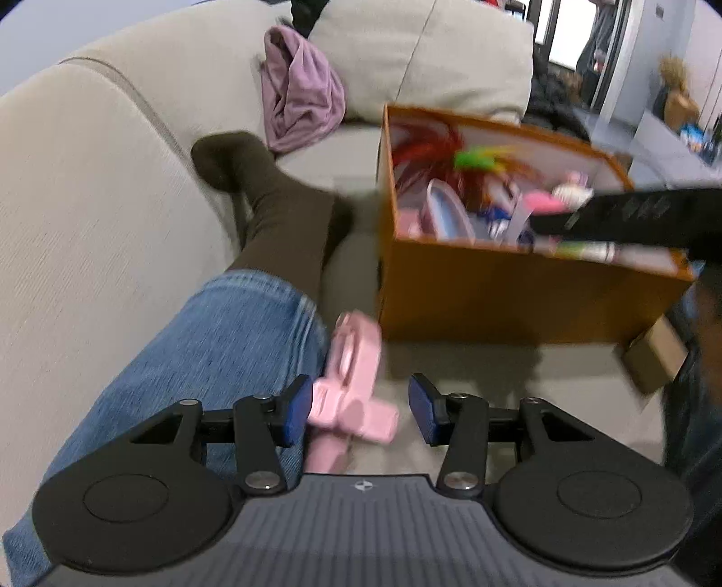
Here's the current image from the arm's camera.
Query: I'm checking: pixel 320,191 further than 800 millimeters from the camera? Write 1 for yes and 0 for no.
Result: 0
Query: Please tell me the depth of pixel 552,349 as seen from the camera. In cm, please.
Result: 27.8 centimeters
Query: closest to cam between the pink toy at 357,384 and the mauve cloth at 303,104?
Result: the pink toy
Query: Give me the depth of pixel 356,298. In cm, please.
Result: 31.2 centimeters
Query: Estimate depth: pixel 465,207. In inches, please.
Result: 12.3 inches
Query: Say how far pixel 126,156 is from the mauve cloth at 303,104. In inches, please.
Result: 11.7 inches
